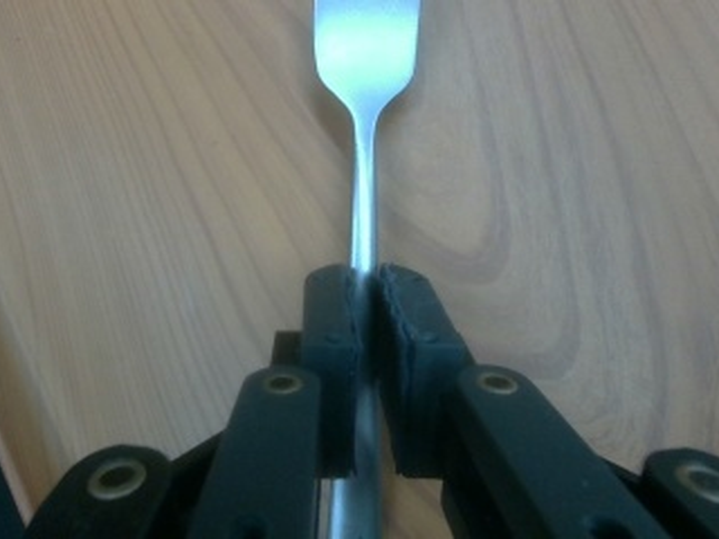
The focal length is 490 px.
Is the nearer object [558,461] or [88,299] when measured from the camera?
[558,461]

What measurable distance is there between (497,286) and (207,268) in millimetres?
70

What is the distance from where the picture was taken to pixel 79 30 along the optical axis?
4.87 inches

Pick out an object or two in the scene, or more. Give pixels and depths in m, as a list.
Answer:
- fork (360, 102): 0.095 m

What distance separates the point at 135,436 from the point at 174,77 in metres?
0.092

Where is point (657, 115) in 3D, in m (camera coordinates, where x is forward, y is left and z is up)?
(0.119, -0.069, 0.036)

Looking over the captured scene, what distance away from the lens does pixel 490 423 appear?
62 millimetres

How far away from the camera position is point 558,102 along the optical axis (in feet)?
0.391

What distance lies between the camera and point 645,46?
0.120 m

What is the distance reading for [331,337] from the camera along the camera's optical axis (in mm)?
73

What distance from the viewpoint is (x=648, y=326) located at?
116mm

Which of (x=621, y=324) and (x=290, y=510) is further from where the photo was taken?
(x=621, y=324)

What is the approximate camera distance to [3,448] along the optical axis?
11.4 centimetres

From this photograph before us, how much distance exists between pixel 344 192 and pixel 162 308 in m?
0.054

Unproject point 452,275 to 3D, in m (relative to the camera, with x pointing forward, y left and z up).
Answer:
(0.118, -0.022, -0.001)

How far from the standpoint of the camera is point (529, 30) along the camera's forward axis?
0.120 metres

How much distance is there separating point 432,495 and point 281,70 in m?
0.104

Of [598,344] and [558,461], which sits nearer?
[558,461]
